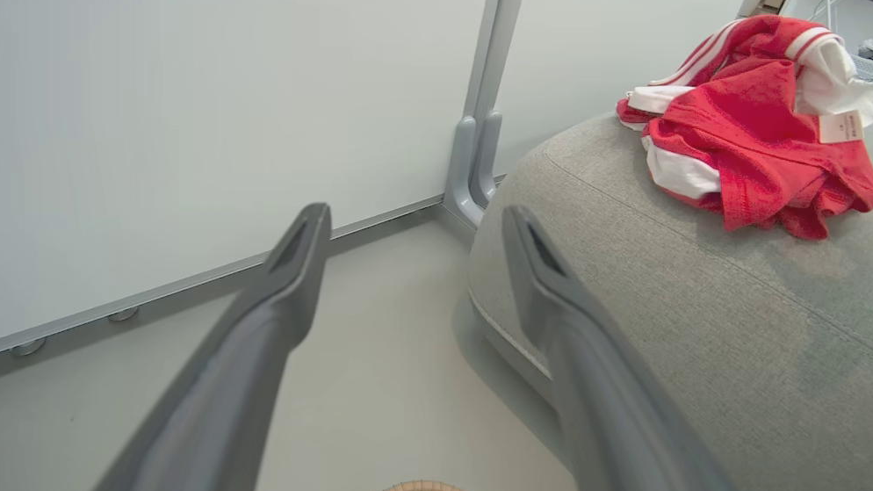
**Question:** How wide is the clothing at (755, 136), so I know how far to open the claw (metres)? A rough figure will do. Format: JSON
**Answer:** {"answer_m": 0.17}

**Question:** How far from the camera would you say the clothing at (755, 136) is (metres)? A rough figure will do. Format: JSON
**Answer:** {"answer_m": 0.37}

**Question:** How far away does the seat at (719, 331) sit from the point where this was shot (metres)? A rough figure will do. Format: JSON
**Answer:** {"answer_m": 0.34}

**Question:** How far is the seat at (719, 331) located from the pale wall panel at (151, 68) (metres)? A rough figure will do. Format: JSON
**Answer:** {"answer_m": 0.57}

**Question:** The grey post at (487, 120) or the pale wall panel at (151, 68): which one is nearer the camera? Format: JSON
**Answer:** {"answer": "pale wall panel"}

